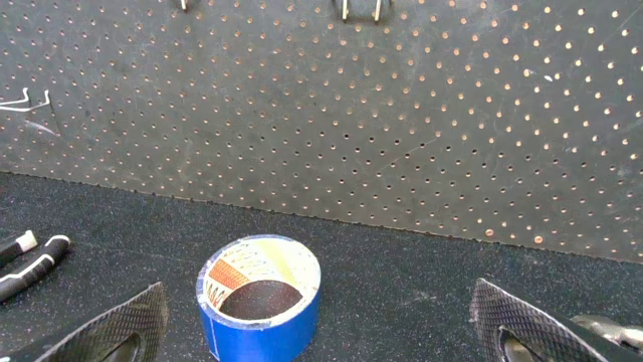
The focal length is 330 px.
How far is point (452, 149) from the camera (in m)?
0.327
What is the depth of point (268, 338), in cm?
20.8
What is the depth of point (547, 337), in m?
0.068
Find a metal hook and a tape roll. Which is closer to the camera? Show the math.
Metal hook: at (47, 102), depth ≈ 38.5 cm
Tape roll: at (248, 336), depth ≈ 20.3 cm
Depths: 20.3 < 38.5
Closer: tape roll
